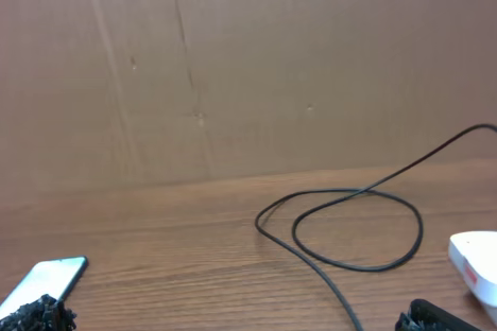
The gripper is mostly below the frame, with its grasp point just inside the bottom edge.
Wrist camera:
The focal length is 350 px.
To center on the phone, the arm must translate left.
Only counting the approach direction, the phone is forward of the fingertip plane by 0.272 m.
